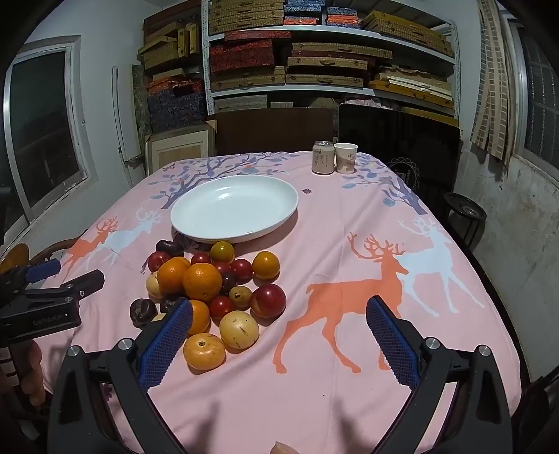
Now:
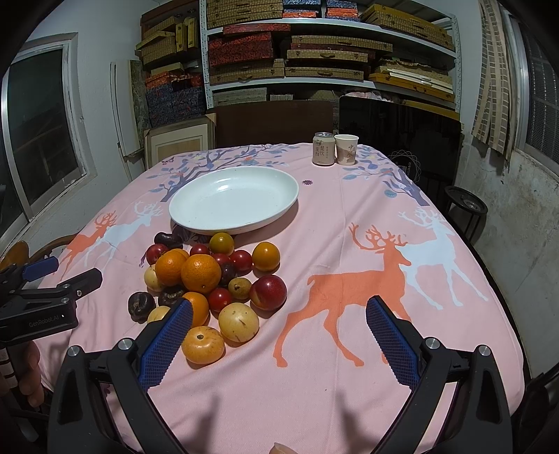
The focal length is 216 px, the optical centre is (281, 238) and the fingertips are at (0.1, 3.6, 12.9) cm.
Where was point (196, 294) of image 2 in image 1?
[197, 301]
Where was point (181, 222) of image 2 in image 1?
[182, 230]
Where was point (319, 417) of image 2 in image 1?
[318, 421]
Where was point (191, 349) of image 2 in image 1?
[193, 355]
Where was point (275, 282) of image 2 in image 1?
[275, 291]
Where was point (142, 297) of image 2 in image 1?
[144, 304]
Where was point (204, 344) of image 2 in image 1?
[205, 350]
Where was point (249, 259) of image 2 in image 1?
[249, 268]
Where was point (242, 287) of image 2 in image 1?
[242, 295]
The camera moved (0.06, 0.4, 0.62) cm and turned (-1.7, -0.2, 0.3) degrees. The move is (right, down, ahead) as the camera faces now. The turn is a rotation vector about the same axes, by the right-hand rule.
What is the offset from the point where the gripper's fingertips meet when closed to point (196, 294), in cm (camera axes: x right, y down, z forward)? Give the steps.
Same point in image 1: (197, 301)
Lens distortion: small
Corrected for the turn = (197, 301) rotated by (1.7, 0.2, -0.3) degrees = (199, 294)
Shift in x = 199 - 196 = 3 px, too small to triangulate
Depth by eye: about 21.9 cm
Right of the camera: about -9.4 cm
Down from the camera: about 6.2 cm
From the fingertips = (right, down, depth) - fingertips = (-9.4, 6.2, 21.9) - (0.1, 3.6, 12.9) = (-9.5, 2.6, 9.0) cm
Between the fingers? no
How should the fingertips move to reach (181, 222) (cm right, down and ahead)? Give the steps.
Same point in image 1: (182, 230)
Lens distortion: small
Corrected for the turn = (182, 230) rotated by (1.7, 0.2, -0.3) degrees = (183, 224)
Shift in x = 183 - 181 = 2 px, too small to triangulate
Depth by eye: about 32.6 cm
Right of the camera: about -16.3 cm
Down from the camera: about -2.5 cm
From the fingertips = (right, down, depth) - fingertips = (-16.3, -2.5, 32.6) - (0.1, 3.6, 12.9) = (-16.4, -6.1, 19.7) cm
Between the fingers? no
